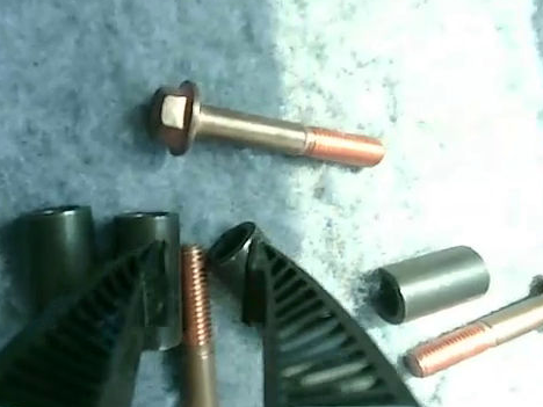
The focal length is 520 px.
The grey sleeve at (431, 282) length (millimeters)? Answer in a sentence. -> The longest side of the grey sleeve at (431, 282) is approximately 36mm.
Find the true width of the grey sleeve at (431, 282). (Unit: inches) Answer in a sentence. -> The grey sleeve at (431, 282) is approximately 0.7in in width.
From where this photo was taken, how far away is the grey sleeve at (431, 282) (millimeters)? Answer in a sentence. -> The distance from the camera to the grey sleeve at (431, 282) is 158mm.
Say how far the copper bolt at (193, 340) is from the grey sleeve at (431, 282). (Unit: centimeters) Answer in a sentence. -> The vector from the copper bolt at (193, 340) to the grey sleeve at (431, 282) has a length of 7.4cm.
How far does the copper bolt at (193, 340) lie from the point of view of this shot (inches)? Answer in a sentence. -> Looking through the camera, the copper bolt at (193, 340) is about 5.6in away.
